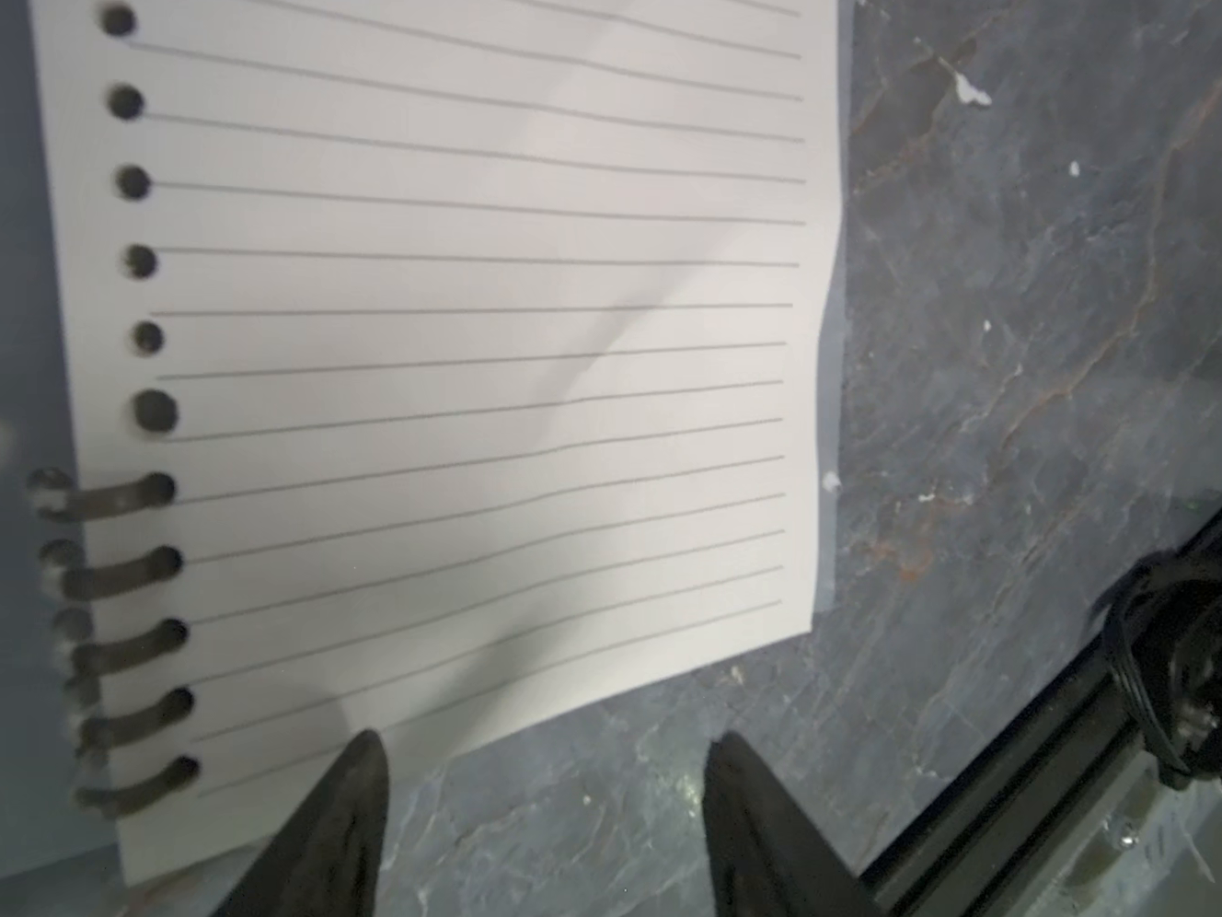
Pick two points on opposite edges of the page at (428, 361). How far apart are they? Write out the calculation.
Actual size ≈ 14.4 cm
Endpoints: (68, 362), (814, 360)
Size in the image = √((814 − 68)² + (362 − 360)²) = 746 px
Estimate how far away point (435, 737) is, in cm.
11.7
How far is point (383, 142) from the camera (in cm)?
10.1
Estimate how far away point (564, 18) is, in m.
0.111
